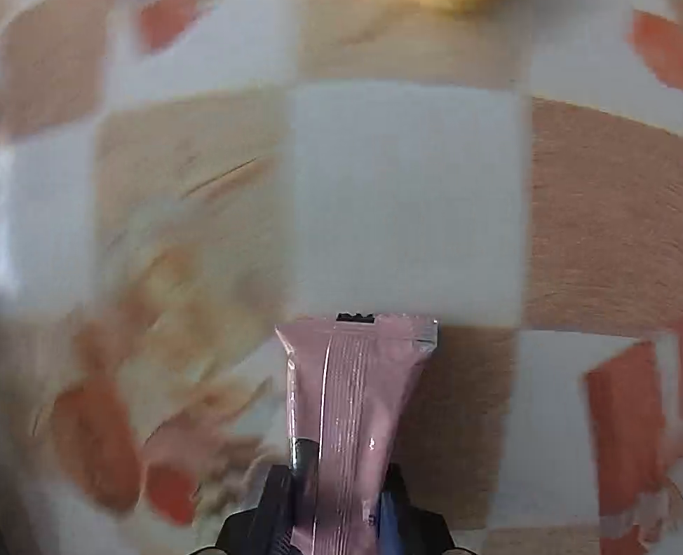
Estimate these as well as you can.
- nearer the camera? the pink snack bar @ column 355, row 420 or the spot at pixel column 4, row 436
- The pink snack bar @ column 355, row 420.
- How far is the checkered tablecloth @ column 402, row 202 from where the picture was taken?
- Approx. 116 mm.
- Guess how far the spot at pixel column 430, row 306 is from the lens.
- Approx. 117 mm.
